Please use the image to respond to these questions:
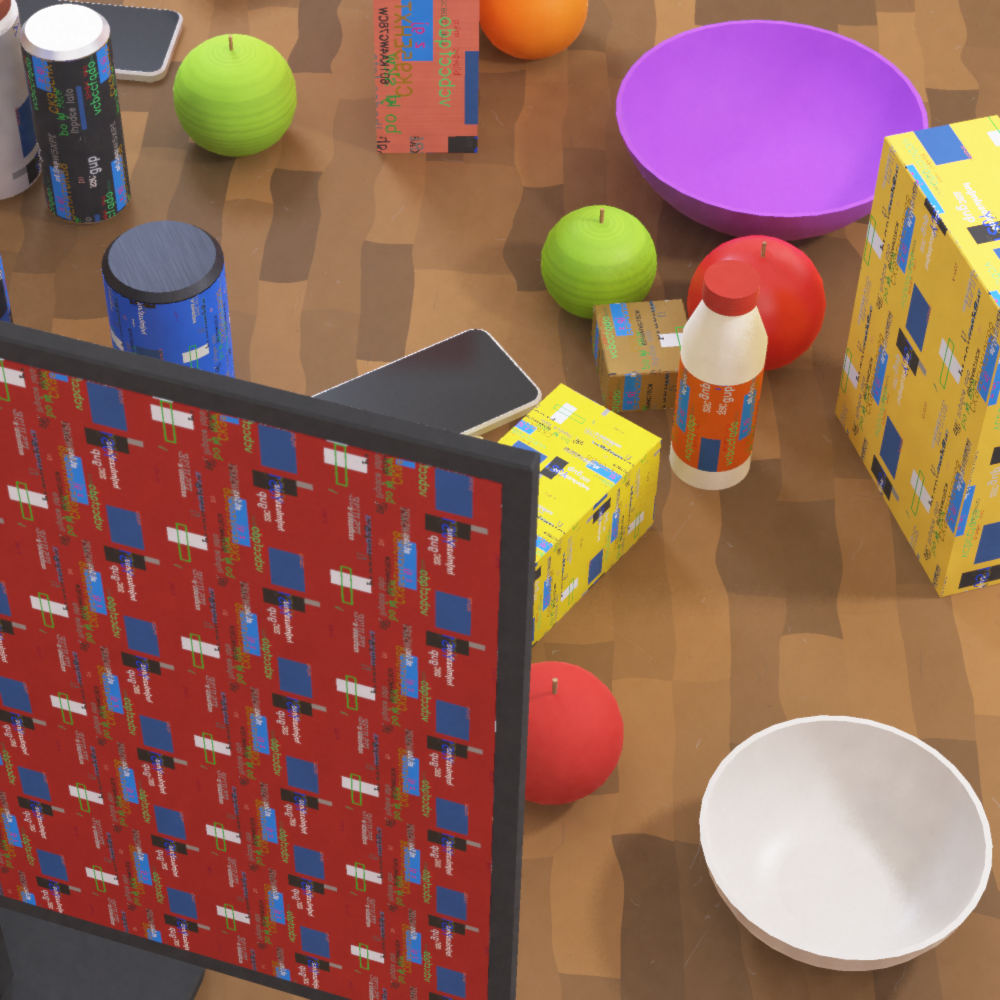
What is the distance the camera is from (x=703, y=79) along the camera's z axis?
152.2 centimetres

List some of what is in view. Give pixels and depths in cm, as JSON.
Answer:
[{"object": "can", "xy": [76, 113], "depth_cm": 139.3}]

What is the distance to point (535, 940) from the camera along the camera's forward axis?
3.679 ft

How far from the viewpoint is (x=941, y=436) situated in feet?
4.008

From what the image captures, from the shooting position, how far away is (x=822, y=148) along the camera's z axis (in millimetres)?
1515

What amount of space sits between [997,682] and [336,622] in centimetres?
57.4

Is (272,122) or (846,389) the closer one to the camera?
(846,389)

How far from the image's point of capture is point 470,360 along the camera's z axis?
1375mm

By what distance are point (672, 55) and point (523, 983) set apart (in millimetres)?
661

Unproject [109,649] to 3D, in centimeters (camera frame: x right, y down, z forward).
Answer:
(-13.5, 5.2, 80.8)

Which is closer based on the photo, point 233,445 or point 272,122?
point 233,445

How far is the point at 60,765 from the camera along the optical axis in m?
0.874

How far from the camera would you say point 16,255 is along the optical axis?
1.442 metres

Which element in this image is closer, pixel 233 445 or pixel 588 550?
pixel 233 445

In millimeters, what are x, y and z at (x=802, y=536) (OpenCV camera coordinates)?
(168, 20, 1298)

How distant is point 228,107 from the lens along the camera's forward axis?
1.457 m

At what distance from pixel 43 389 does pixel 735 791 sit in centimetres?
52.7

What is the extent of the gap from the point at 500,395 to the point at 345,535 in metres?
0.640
